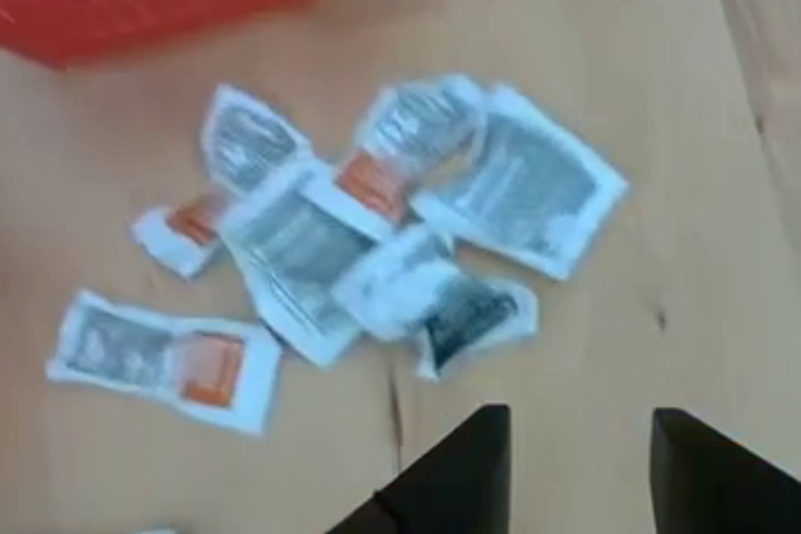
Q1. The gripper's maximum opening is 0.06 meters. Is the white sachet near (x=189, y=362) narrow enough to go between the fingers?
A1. yes

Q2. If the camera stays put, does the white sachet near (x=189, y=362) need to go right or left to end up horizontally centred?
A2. right

